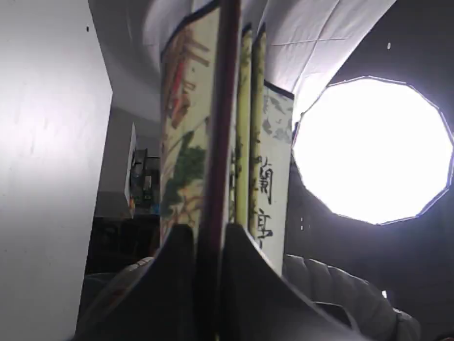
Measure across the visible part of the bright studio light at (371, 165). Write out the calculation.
Physical size: about 93.6 cm
Endpoints: (359, 219), (392, 80)
Size in pixels = sqrt((392 - 359)^2 + (219 - 80)^2) = 143 px
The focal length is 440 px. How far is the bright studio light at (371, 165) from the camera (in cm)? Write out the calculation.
Distance from the camera = focal length * physical size / size in pixels = 440 * 93.6 / 143 = 288.0 cm
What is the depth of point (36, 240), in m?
0.373
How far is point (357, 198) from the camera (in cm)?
291.3
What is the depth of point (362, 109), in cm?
290.3
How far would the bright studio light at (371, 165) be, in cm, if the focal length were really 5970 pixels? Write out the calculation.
Distance from the camera = focal length * physical size / size in pixels = 5970 * 93.6 / 143 = 3907.6 cm
